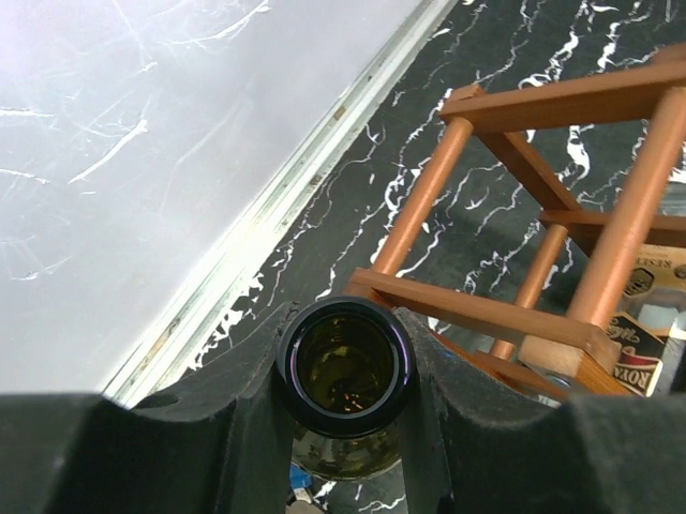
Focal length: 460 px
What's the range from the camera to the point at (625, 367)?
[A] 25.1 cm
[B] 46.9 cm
[A] 25.1 cm
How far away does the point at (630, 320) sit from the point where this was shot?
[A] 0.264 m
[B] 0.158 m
[A] 0.264 m
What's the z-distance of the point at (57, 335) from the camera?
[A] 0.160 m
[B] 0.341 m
[B] 0.341 m
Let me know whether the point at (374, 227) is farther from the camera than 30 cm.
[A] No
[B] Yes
[B] Yes
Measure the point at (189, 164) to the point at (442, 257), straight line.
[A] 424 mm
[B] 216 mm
[B] 216 mm
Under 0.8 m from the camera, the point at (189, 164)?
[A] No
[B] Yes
[B] Yes
